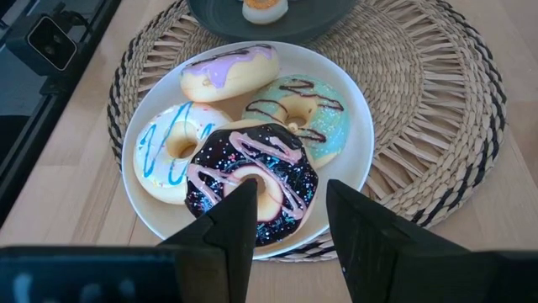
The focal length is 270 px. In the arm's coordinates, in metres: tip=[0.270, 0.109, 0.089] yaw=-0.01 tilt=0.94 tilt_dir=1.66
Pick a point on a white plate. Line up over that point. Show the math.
White plate: pixel (165, 217)
Spot straight below the gripper: (299, 243)
Error right in the picture ≈ -0.088 m
Error up in the picture ≈ 0.018 m
Picture right, in the arm's axes = (cos(yaw), sin(yaw)) = (cos(-0.01), sin(-0.01)) = (1.000, -0.010)
Picture up, in the arm's axes = (-sin(yaw), cos(yaw)) = (0.010, 1.000)
Move = error right × picture right + error up × picture up = -0.088 × (1.000, -0.010) + 0.018 × (0.010, 1.000) = (-0.088, 0.019) m
New position = tip + move = (0.270, 0.109) + (-0.088, 0.019) = (0.182, 0.128) m
Length of the move = √((-0.088)² + 0.019²) = 0.090 m
Already lined up (within 0.02 m)? 0.090 ≥ 0.02, so no
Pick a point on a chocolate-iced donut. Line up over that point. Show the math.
Chocolate-iced donut: pixel (249, 148)
Spot straight below the gripper: (299, 243)
Error right in the picture ≈ -0.023 m
Error up in the picture ≈ 0.040 m
Picture right, in the arm's axes = (cos(yaw), sin(yaw)) = (cos(-0.01), sin(-0.01)) = (1.000, -0.010)
Picture up, in the arm's axes = (-sin(yaw), cos(yaw)) = (0.010, 1.000)
Move = error right × picture right + error up × picture up = -0.023 × (1.000, -0.010) + 0.040 × (0.010, 1.000) = (-0.023, 0.040) m
New position = tip + move = (0.270, 0.109) + (-0.023, 0.040) = (0.247, 0.149) m
Length of the move = √((-0.023)² + 0.040²) = 0.046 m
Already lined up (within 0.02 m)? 0.046 ≥ 0.02, so no
